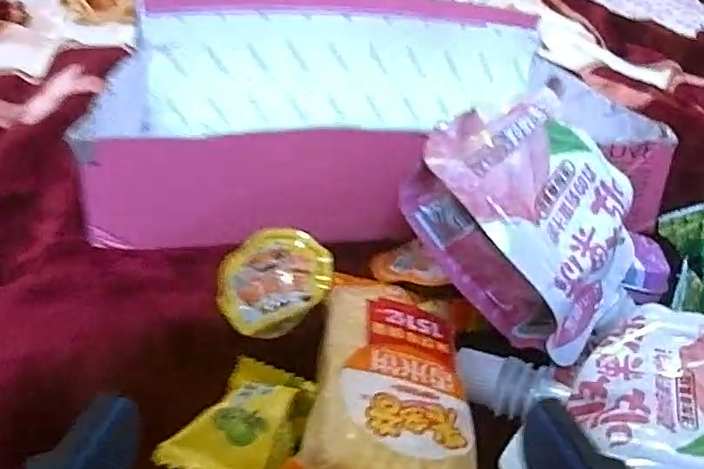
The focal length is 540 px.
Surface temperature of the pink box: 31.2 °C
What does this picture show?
An open pink box on dark red fabric with colorful snack packets and pouches in front of it, and dark gripper tips at the bottom edge.
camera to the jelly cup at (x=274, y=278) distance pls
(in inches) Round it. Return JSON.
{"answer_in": 7}
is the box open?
Yes, it's open
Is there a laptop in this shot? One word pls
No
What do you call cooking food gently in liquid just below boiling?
Simmering
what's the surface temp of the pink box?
31.2 °C
